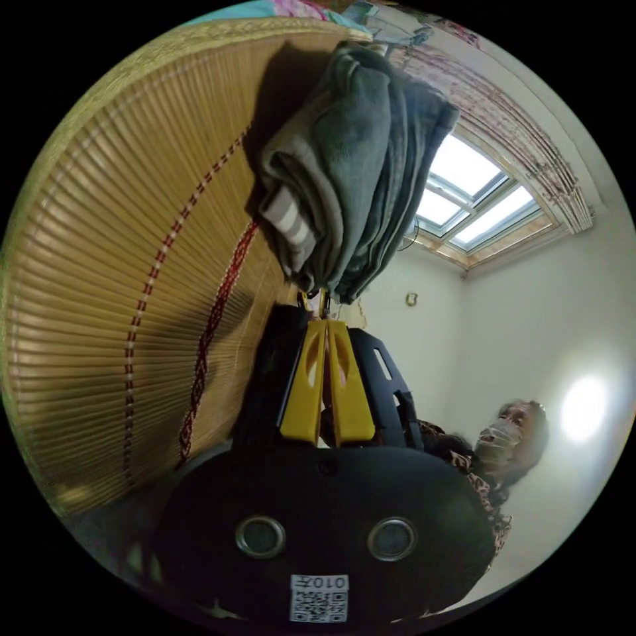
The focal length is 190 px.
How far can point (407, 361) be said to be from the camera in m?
2.205

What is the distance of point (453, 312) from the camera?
2.352 metres

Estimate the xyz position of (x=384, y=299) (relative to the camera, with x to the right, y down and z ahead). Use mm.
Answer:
(813, -310, 2230)

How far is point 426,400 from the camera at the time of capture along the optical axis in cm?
218.8

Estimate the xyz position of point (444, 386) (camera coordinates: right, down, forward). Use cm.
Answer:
(179.2, 88.7, 224.4)

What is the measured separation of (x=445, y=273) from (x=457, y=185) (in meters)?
1.300

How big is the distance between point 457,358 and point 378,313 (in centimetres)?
148.6

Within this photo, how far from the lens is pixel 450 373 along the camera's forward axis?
2.276m

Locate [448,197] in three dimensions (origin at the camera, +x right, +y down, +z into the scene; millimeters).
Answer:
(1501, -1487, 1546)

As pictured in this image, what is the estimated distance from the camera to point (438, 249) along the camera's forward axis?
2.272 m

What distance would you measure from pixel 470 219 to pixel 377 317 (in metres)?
1.775

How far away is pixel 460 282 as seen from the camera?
2408mm

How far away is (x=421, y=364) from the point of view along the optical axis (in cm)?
222.3

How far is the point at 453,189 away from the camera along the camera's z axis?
1505mm

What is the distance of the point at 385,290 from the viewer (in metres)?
2.246
